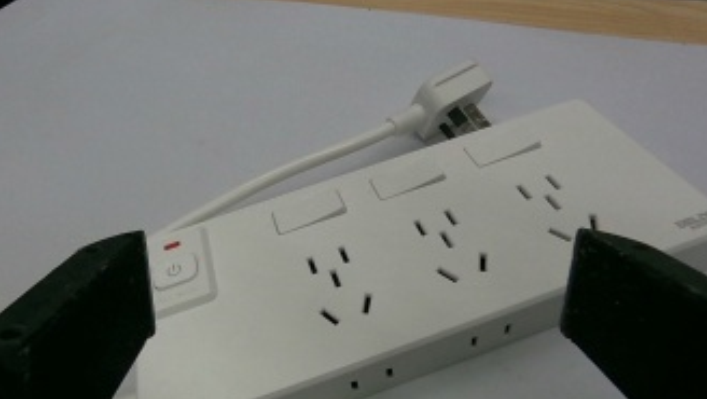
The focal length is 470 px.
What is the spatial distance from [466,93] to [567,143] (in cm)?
5.1

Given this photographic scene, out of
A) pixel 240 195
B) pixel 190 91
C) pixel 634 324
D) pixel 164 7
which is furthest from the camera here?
pixel 164 7

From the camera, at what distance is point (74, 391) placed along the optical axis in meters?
0.064

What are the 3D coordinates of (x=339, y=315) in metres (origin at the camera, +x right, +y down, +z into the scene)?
(-0.005, 0.040, 0.159)

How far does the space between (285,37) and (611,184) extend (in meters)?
0.250

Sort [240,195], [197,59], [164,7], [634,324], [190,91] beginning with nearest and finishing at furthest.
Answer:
1. [634,324]
2. [240,195]
3. [190,91]
4. [197,59]
5. [164,7]

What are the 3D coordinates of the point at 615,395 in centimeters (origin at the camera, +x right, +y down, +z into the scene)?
(8.5, 6.4, 15.7)

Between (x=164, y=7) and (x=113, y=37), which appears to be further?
(x=164, y=7)

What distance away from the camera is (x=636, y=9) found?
0.354 metres

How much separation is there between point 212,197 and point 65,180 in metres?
0.101

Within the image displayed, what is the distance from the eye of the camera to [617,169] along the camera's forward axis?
193 mm

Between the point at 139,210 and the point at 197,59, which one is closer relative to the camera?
the point at 139,210

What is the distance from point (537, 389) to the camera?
0.161 meters

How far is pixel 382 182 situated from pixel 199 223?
0.088 metres

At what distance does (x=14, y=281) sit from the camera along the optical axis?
216 mm

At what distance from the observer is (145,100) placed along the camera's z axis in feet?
1.041

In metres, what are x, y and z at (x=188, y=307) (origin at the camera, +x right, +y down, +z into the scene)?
(-0.061, 0.040, 0.167)

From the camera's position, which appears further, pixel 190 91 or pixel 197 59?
pixel 197 59

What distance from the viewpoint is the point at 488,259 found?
6.68 inches

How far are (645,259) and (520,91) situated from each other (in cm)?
21.0

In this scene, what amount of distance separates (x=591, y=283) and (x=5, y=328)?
0.097 m

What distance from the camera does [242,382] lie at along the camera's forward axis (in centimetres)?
14.6

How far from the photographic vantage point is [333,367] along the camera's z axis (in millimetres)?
147
